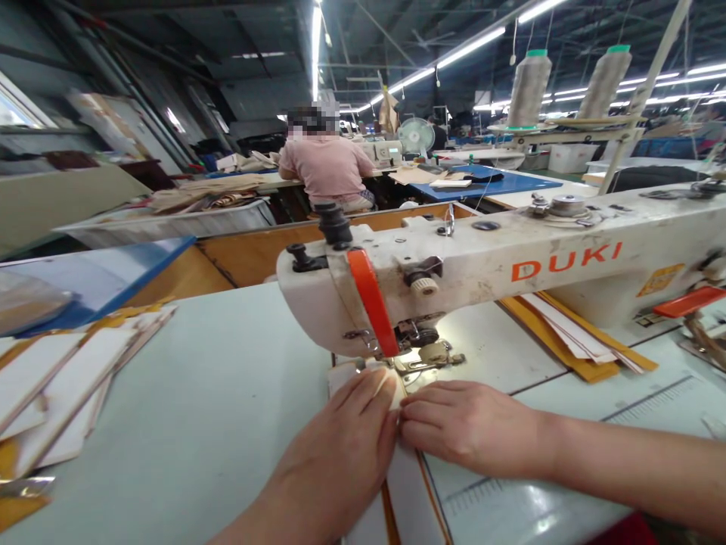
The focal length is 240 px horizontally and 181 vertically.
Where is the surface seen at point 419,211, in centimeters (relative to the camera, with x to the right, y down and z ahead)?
(23.2, -34.0, 99.2)

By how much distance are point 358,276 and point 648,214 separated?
0.246 metres

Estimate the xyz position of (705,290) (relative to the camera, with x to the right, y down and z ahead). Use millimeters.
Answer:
(417, 31, 196)

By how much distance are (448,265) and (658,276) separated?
25.4 centimetres

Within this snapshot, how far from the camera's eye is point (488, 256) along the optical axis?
14.8 cm

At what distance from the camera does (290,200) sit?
2.187 m

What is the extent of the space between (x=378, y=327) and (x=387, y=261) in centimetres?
5.2

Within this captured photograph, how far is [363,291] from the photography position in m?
0.116

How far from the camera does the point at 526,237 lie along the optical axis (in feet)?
0.487

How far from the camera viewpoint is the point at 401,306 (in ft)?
0.547

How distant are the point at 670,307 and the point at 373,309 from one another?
35.2 cm

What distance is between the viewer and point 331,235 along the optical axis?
0.174 m

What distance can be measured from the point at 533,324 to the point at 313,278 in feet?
0.947

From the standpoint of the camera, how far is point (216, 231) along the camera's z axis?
1.351 metres

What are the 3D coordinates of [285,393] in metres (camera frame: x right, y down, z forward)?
(-0.080, 0.177, 0.309)

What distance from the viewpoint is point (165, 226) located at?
1.367 metres

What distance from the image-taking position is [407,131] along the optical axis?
2.069 m

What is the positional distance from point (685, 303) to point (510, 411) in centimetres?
27.5
